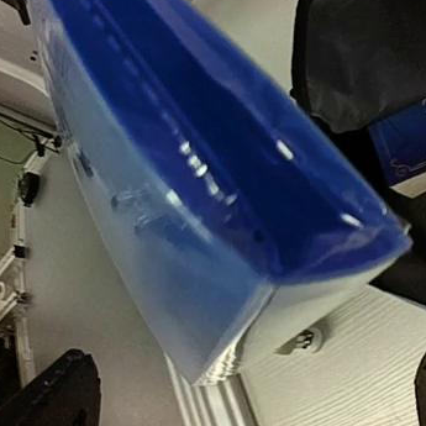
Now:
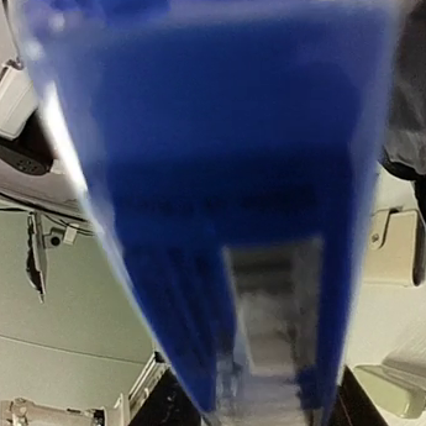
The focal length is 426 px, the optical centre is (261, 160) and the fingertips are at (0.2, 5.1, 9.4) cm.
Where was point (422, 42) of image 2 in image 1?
[373, 15]
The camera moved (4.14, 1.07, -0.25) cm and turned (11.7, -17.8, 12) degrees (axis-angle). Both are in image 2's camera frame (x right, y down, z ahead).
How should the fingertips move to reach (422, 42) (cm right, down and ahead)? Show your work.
Match in image 1: (373, 15)
Lens distortion: too large to triangulate
Estimated depth ~ 28.4 cm
Right of the camera ~ 11.6 cm
Down from the camera ~ -8.5 cm
Offset = (right, down, depth) - fingertips = (11.6, -8.5, 28.4) - (0.2, 5.1, 9.4) = (11.4, -13.6, 19.0) cm
Would the fingertips close on that exact spot? no
